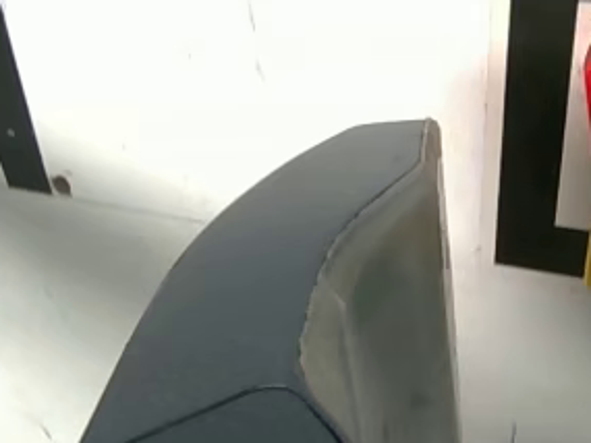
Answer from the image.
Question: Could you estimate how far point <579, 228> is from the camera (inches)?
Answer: Somewhere near 9 in.

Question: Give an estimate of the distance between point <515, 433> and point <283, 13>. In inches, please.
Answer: About 7 in.

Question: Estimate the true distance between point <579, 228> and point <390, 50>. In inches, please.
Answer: It comes to 3 in.

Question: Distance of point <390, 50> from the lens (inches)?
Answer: It's about 9 in away.

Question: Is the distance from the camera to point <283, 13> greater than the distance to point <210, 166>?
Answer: No.

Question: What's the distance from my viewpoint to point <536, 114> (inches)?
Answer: About 9 in.

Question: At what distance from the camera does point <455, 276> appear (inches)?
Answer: Maybe 10 in.

